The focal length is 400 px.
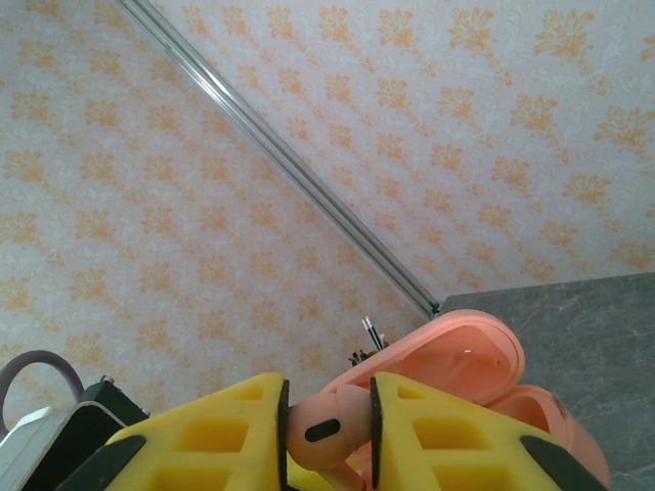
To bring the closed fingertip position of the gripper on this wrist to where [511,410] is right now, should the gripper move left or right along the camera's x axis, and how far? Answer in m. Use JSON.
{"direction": "right", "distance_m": 0.042}

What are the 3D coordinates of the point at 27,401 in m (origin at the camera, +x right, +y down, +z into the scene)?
(-0.407, 0.213, 0.530)

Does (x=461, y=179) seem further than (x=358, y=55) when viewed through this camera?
Yes

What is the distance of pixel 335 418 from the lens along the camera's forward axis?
85mm

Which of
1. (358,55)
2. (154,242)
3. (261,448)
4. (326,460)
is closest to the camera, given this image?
(261,448)

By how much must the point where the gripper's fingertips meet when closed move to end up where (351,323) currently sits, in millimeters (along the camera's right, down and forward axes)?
(40, 131, 723)

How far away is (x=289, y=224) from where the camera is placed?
79.0 centimetres

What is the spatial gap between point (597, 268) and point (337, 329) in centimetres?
45.7

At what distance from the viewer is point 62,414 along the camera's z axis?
101 mm

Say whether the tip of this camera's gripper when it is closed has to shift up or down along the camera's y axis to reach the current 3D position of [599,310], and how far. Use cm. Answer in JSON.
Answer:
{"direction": "down", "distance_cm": 6.1}

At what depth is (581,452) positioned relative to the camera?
0.080m

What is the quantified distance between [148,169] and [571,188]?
64.8 cm

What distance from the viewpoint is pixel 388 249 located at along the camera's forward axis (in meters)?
0.861

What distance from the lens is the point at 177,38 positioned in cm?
72.6

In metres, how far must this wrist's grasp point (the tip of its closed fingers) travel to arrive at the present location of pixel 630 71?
0.473

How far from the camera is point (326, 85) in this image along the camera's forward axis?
62.7 centimetres

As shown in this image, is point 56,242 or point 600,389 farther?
point 56,242

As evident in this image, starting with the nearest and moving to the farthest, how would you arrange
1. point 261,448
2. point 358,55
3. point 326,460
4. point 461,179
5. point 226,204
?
point 261,448 < point 326,460 < point 358,55 < point 461,179 < point 226,204

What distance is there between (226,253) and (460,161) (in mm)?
422

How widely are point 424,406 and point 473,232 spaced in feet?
2.145

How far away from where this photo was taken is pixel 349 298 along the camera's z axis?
82.6 cm

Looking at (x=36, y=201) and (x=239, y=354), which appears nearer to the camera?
(x=36, y=201)

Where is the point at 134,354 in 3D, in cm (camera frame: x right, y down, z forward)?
(-30.3, 17.3, 61.1)

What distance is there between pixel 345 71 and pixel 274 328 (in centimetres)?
45.4

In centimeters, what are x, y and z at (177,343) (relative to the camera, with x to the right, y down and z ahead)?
(-24.9, 16.4, 64.5)

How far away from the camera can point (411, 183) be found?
2.230 ft
